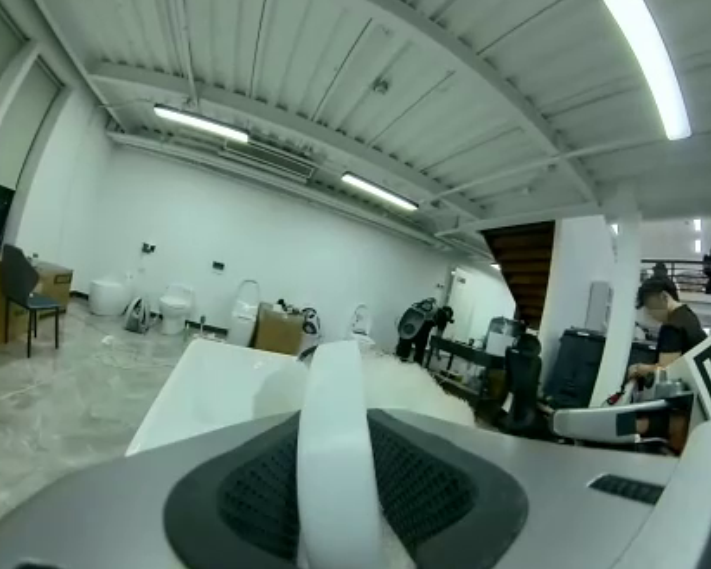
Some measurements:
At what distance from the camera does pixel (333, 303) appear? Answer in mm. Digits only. 4414
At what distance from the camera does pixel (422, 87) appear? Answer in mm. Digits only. 1871
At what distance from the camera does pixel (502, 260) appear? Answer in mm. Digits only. 4195
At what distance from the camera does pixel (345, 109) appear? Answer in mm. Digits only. 2357
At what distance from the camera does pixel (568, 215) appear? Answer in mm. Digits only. 2565
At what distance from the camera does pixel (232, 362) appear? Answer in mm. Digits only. 1515
